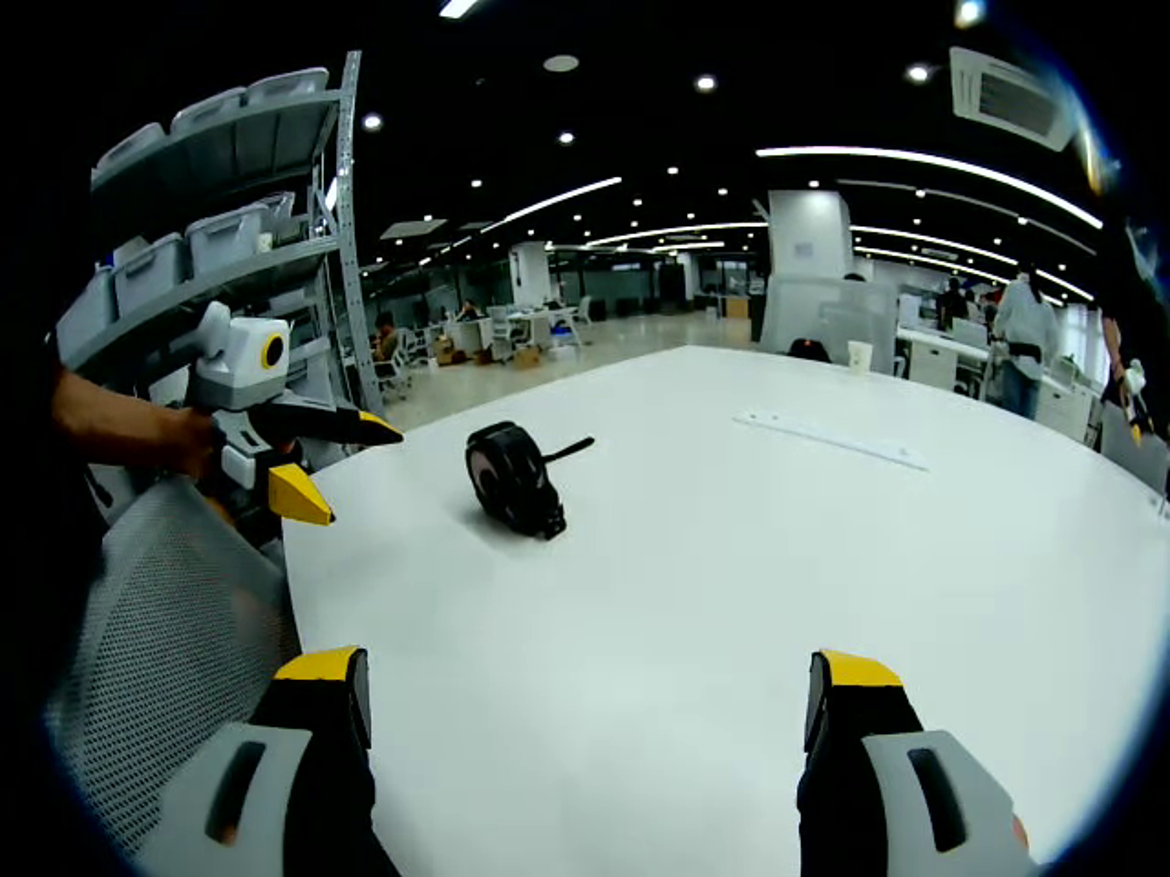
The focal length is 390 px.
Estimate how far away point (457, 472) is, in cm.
45.1
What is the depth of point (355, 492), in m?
0.430
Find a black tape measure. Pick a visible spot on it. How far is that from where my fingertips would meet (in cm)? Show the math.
Where the fingertips would meet: pixel (602, 642), depth ≈ 12.5 cm
Black tape measure: pixel (505, 464), depth ≈ 30.2 cm
Ahead = object depth − fingertip depth = 30.2 − 12.5 = 17.7 cm
Right of the fingertips ≈ -7.2 cm
Down from the fingertips ≈ -6.2 cm
Total distance = √(ahead² + right² + down²) = √(17.7² + (-7.2)² + (-6.2)²) = 20.1 cm
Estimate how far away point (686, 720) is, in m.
0.160
